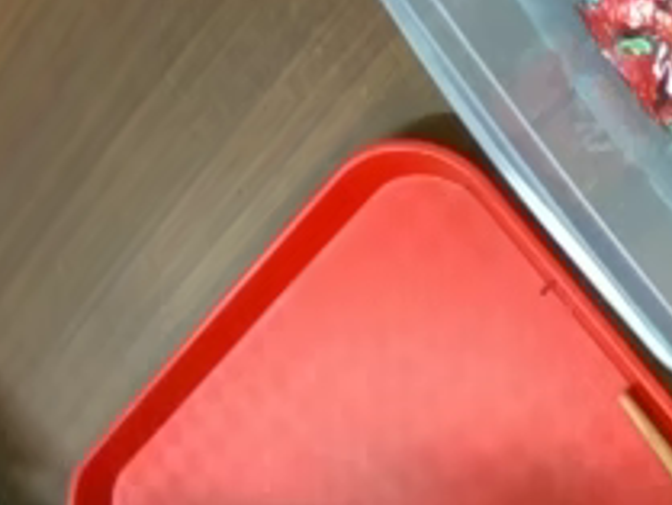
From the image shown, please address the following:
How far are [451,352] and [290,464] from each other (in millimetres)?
101

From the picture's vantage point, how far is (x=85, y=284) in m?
0.528

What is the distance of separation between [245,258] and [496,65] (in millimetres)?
207

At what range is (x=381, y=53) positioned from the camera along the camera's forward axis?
0.412 meters

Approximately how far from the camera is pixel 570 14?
1.160ft

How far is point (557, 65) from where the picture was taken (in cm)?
33.0

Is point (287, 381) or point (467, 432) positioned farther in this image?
point (287, 381)

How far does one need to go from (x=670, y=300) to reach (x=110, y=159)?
1.011 ft

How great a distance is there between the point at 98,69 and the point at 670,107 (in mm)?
273

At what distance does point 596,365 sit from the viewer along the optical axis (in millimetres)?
377

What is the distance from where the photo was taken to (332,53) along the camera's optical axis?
0.425 metres

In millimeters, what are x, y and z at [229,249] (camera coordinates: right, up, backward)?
(-43, 1, -473)

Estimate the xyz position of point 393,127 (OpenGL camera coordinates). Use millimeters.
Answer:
(25, 49, -414)

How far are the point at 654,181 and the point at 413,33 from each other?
10.6 cm

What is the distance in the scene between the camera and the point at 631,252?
0.269 metres

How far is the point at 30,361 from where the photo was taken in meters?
0.559

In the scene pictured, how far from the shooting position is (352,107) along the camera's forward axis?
1.392 ft

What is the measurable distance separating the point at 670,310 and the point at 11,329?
389 millimetres

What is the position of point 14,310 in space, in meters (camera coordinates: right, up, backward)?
(-0.153, -0.029, -0.559)
